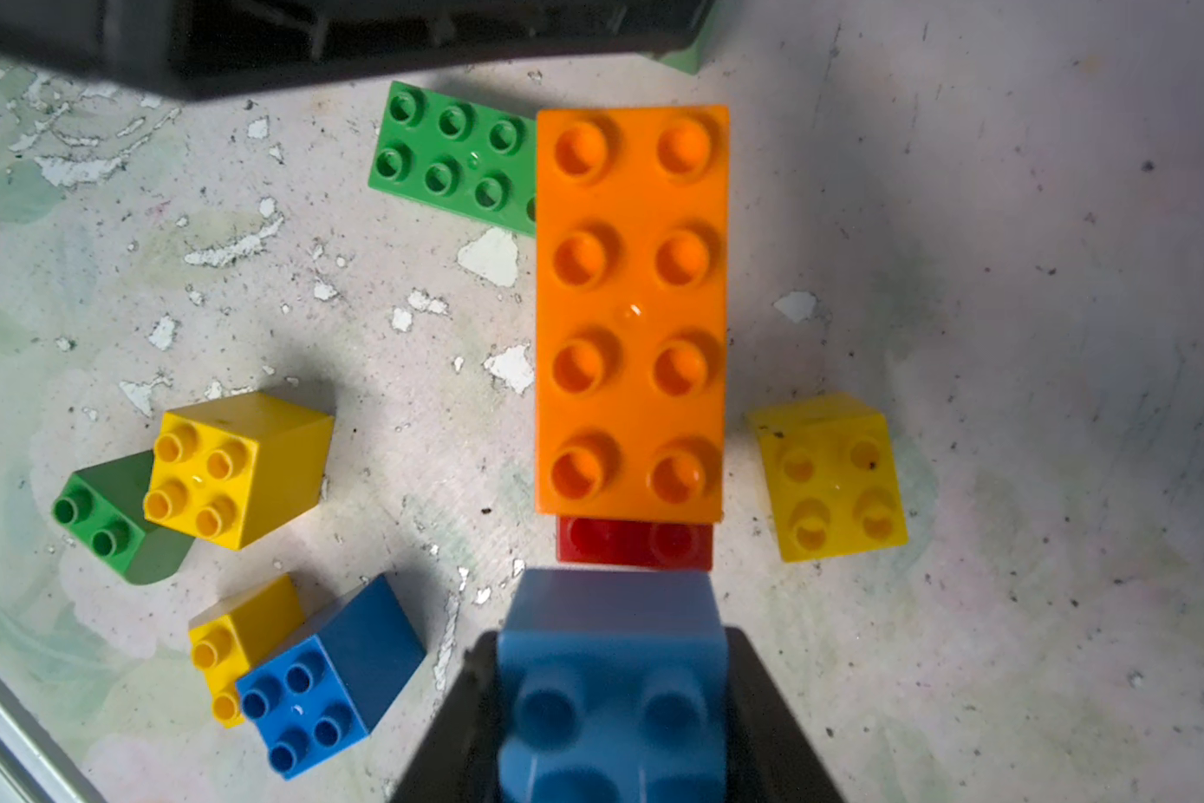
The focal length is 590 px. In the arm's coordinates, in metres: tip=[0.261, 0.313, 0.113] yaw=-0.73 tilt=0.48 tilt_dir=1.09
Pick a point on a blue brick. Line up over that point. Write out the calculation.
Blue brick: pixel (612, 693)
Going straight down, the gripper lands at: (601, 655)
Error right in the image ≈ 0.003 m
Error up in the image ≈ 0.004 m
Image right, in the arm's axes = (cos(yaw), sin(yaw)) = (cos(-0.73), sin(-0.73)) = (0.745, -0.667)
Image up, in the arm's axes = (-sin(yaw), cos(yaw)) = (0.667, 0.745)
Move = error right × image right + error up × image up = 0.003 × (0.745, -0.667) + 0.004 × (0.667, 0.745) = (0.005, 0.001) m
Goal = tip + move = (0.261, 0.313) + (0.005, 0.001) = (0.266, 0.314) m
Length of the move = √(0.005² + 0.001²) = 0.005 m
Lined up before the move (within 0.02 m)? 0.005 < 0.02, so yes
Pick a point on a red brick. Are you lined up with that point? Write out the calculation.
Red brick: pixel (634, 544)
Going straight down, the gripper lands at: (601, 655)
Error right in the image ≈ 0.004 m
Error up in the image ≈ 0.013 m
Image right, in the arm's axes = (cos(yaw), sin(yaw)) = (cos(-0.73), sin(-0.73)) = (0.745, -0.667)
Image up, in the arm's axes = (-sin(yaw), cos(yaw)) = (0.667, 0.745)
Move = error right × image right + error up × image up = 0.004 × (0.745, -0.667) + 0.013 × (0.667, 0.745) = (0.012, 0.007) m
Goal = tip + move = (0.261, 0.313) + (0.012, 0.007) = (0.273, 0.320) m
Length of the move = √(0.012² + 0.007²) = 0.014 m
Lined up (within 0.02 m)? 0.014 < 0.02, so yes
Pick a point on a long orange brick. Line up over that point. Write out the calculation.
Long orange brick: pixel (630, 313)
Going straight down, the gripper lands at: (601, 655)
Error right in the image ≈ 0.004 m
Error up in the image ≈ 0.052 m
Image right, in the arm's axes = (cos(yaw), sin(yaw)) = (cos(-0.73), sin(-0.73)) = (0.745, -0.667)
Image up, in the arm's axes = (-sin(yaw), cos(yaw)) = (0.667, 0.745)
Move = error right × image right + error up × image up = 0.004 × (0.745, -0.667) + 0.052 × (0.667, 0.745) = (0.038, 0.036) m
Goal = tip + move = (0.261, 0.313) + (0.038, 0.036) = (0.299, 0.349) m
Length of the move = √(0.038² + 0.036²) = 0.052 m
Lined up before the move (within 0.02 m)? 0.052 ≥ 0.02, so no
